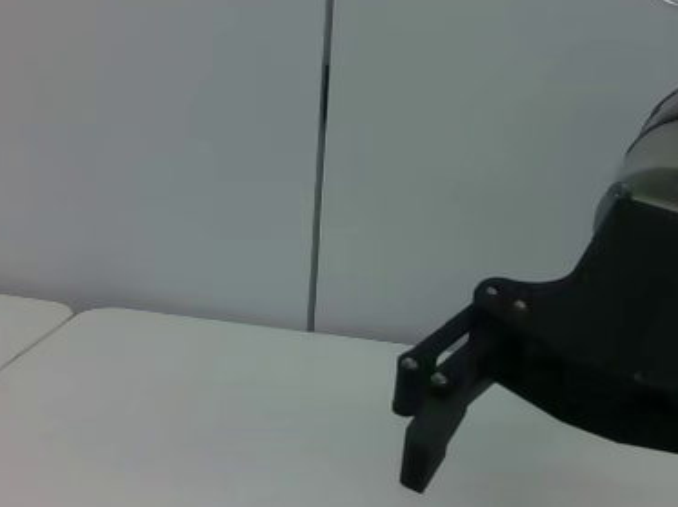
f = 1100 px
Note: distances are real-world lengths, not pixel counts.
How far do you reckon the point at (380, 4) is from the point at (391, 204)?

14.4 centimeters

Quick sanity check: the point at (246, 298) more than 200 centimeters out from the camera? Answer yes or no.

no

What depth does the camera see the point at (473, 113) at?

77.7 centimeters

